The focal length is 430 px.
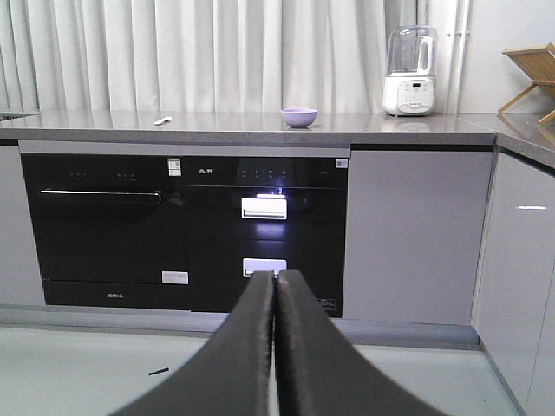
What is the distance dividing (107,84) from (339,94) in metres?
1.134

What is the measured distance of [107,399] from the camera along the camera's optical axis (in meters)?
1.392

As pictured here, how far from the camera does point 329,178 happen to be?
1.491 m

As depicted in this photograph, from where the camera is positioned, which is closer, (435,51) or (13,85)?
(435,51)

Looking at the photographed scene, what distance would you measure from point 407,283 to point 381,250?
0.165 m

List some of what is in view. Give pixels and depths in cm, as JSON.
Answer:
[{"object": "bowl", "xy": [301, 117], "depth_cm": 148.3}, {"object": "wooden rack", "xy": [539, 64], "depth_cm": 167.1}]

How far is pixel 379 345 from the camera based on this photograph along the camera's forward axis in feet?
5.440

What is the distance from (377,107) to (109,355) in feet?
5.080

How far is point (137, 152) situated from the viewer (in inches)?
59.96

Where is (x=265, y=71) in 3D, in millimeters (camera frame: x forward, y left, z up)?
(2003, 49, 575)

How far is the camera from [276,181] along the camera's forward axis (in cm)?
151.2

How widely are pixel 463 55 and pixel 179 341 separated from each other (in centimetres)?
170.4

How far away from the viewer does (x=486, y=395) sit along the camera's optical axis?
138.4cm

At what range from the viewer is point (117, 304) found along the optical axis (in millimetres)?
1721

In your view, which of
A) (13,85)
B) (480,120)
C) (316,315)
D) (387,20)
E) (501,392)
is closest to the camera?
(316,315)

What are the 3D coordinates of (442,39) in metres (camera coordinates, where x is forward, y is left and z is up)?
(1.891, -0.727, 0.681)

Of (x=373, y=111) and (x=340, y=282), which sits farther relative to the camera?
(x=373, y=111)

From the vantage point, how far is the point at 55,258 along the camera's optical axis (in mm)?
1675
